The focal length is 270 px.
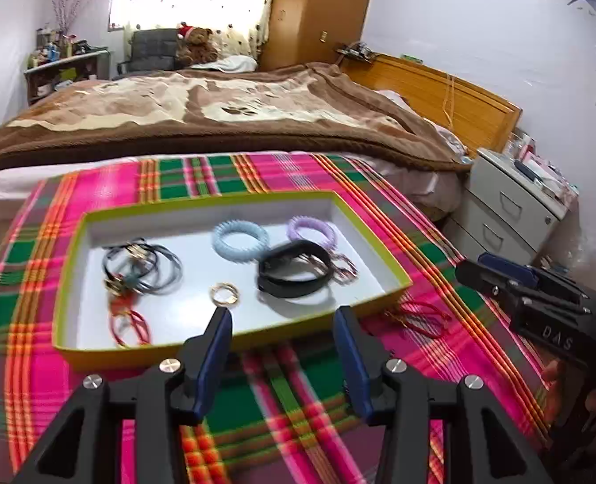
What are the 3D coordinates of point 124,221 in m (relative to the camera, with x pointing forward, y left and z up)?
(0.229, 0.170, 0.021)

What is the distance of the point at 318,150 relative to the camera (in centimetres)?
60.7

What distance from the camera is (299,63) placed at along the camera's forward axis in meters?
1.73

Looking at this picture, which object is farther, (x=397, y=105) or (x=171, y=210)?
(x=397, y=105)

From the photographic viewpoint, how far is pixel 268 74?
163.0 cm

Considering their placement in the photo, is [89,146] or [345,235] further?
[89,146]

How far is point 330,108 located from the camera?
119.2 centimetres

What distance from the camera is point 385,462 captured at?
0.04 metres

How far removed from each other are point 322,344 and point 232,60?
101.58 inches

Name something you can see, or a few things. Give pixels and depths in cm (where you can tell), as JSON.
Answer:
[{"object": "black band", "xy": [292, 271]}, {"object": "purple coil tie", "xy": [311, 229]}, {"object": "white bedside cabinet", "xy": [506, 209], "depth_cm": 73.3}, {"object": "red cord", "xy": [130, 329]}, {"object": "blue coil tie", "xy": [240, 239]}, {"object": "brown blanket", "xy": [196, 116]}]

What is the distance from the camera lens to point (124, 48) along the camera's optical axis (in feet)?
5.25

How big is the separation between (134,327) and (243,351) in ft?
0.27

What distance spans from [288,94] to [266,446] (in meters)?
1.46

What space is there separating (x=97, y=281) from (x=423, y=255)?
356mm

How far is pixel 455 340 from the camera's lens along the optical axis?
0.23 meters

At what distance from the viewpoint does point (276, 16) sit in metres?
1.81

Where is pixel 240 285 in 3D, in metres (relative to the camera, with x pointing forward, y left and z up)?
(0.225, 0.049, -0.037)

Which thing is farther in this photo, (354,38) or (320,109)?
(354,38)
